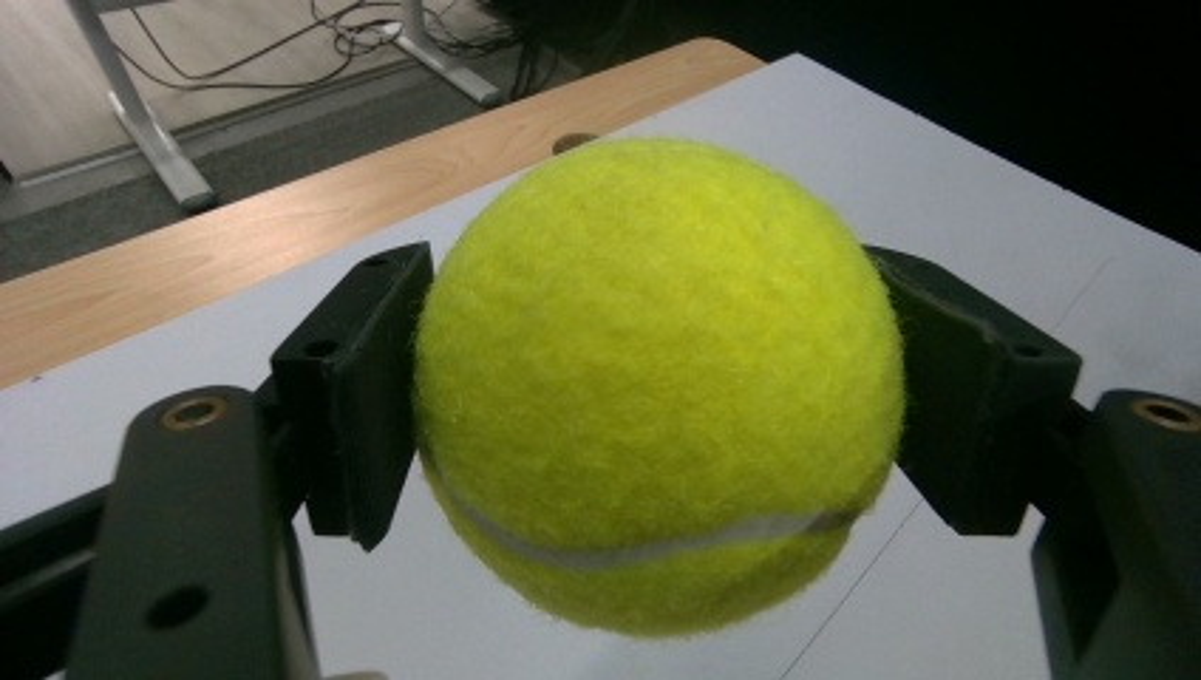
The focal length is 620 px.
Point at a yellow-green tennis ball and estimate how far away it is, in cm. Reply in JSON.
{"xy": [661, 398], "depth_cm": 7.0}
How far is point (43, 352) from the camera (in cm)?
31.0
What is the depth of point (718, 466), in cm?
7.1
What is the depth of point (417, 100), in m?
1.774
